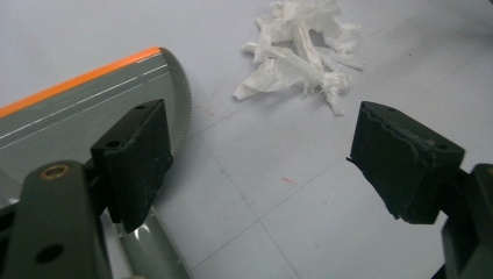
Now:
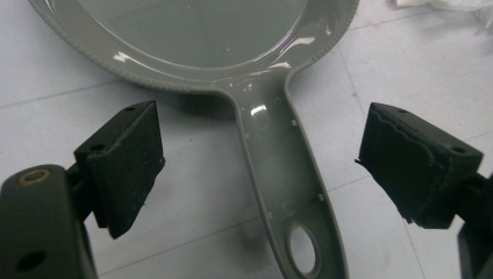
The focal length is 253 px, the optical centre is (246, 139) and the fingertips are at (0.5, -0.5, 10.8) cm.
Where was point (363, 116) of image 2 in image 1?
[232, 185]
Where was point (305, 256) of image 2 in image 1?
out of view
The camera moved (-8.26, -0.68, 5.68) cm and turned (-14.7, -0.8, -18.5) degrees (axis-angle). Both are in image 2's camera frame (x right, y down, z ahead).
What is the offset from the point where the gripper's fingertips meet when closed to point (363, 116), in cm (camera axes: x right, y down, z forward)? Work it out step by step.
Same point in image 1: (232, 185)
Lens distortion: small
Without the rotation = (232, 185) rotated by (14.7, 0.8, 18.5) degrees = (232, 114)
Disparity in x = 232 - 363 = -131 px
Pixels from centre = 232 - 246 = -14 px
Depth = (focal length * move right - pixels from centre * move ahead) / disparity = (253 * (-8.26) - (-14) * 5.68) / (-131) = (-2089.78 - (-79.52)) / (-131) = -2010.26 / (-131) = 15.3 cm
Right of the camera = (x - centre x) * depth / focal length = (363 - 246) * 15.3 / 253 = 7.1 cm
Down from the camera = (y - centre y) * depth / focal length = (116 - 139) * 15.3 / 253 = -1.4 cm
Offset = (right, down, depth) - fingertips = (7.1, -1.4, 15.3) - (0.5, -0.5, 10.8) = (6.6, -0.9, 4.5) cm
Would the fingertips close on that exact spot? no
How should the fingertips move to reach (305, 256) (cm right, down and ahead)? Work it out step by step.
Same point in image 1: out of view, so can't triangulate
Estimated depth ≈ 13.6 cm
Right of the camera = (x - centre x) * depth / focal length = (305 - 246) * 13.6 / 253 = 3.2 cm
Down from the camera = (y - centre y) * depth / focal length = (256 - 139) * 13.6 / 253 = 6.3 cm
Offset = (right, down, depth) - fingertips = (3.2, 6.3, 13.6) - (0.5, -0.5, 10.8) = (2.7, 6.8, 2.8) cm
Would the fingertips close on that exact spot? no
